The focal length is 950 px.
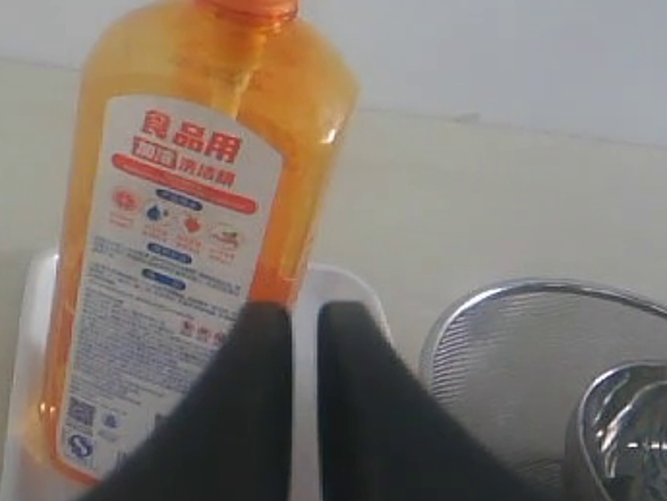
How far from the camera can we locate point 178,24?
12.08 inches

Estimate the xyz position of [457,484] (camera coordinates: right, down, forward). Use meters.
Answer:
(0.010, 0.018, 0.078)

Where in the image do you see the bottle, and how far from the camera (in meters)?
(207,175), 0.313 meters

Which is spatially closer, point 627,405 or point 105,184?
point 105,184

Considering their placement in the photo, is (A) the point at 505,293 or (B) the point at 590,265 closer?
(A) the point at 505,293

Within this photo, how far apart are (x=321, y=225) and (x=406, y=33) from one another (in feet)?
0.653

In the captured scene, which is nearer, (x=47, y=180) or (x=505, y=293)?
(x=505, y=293)

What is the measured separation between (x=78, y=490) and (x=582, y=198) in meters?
0.476

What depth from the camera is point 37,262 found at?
502 millimetres

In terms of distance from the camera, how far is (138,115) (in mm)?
306

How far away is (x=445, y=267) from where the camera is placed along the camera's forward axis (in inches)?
24.43

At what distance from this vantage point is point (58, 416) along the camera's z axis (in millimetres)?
395

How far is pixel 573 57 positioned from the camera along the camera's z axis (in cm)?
78.1

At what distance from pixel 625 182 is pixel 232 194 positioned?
1.806ft

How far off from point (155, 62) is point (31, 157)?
30.9 cm

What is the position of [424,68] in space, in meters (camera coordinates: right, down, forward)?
(0.073, -0.146, 0.756)

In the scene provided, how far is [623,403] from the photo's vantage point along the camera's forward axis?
0.457m

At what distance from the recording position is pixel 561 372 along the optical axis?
1.650 ft

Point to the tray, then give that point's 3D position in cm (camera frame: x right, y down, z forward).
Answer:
(26, 407), at (-13.7, 6.9, 43.3)
